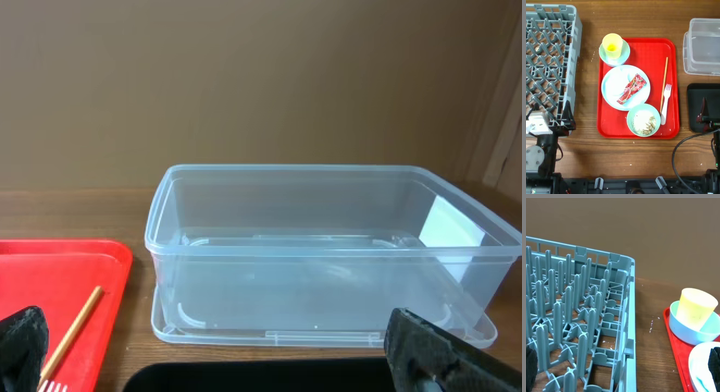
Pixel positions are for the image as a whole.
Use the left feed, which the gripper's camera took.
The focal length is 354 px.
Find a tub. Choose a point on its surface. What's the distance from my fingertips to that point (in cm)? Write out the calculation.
Where the fingertips would meet: pixel (215, 324), depth ≈ 9.5 cm
Tub: pixel (329, 251), depth ≈ 27.2 cm
Ahead = object depth − fingertip depth = 27.2 − 9.5 = 17.7 cm
Right of the fingertips ≈ 8.7 cm
Down from the fingertips ≈ 0.8 cm
Distance = √(ahead² + right² + down²) = √(17.7² + 8.7² + 0.8²) = 19.7 cm
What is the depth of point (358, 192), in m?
0.447
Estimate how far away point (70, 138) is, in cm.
58.2
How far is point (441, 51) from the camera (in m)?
0.549
